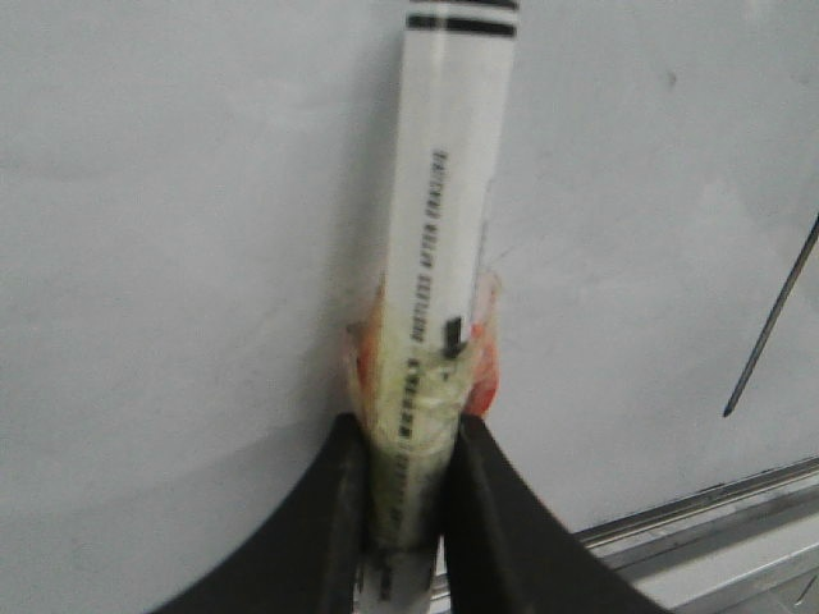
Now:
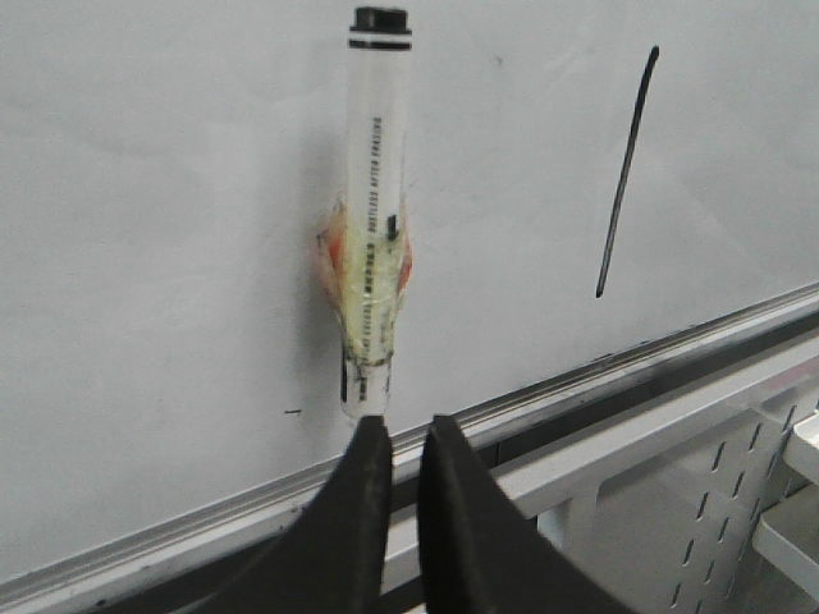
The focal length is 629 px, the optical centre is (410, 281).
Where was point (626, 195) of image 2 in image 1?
[797, 287]
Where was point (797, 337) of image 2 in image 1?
out of view
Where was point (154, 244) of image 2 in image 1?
[65, 323]
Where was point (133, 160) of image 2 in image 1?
[34, 183]
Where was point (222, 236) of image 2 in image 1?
[187, 314]
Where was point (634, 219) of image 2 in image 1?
[798, 319]
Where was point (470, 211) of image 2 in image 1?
[581, 297]
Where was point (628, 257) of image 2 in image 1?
[777, 367]
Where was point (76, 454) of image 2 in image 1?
out of view
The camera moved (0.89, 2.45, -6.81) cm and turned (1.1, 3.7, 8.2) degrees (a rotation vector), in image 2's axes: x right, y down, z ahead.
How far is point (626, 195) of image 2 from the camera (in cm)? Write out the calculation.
Match in image 1: (797, 287)
Lens distortion: small
With the camera's turn undone = (797, 287) rotated by (-1.1, -3.7, -8.2) degrees = (741, 248)
Disparity in x = 741 - 626 = 115 px
Pixels from centre = 741 - 410 = 331 px
Depth = (focal length × move right - pixels from centre × move ahead) / disparity = (629 × 0.89 - 331 × (-6.81)) / 115 = (559.81 - (-2254.11)) / 115 = 2813.92 / 115 = 24.5 cm
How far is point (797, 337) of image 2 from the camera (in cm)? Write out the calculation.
Match in image 1: out of view, so can't triangulate
Estimated depth ≈ 42.2 cm
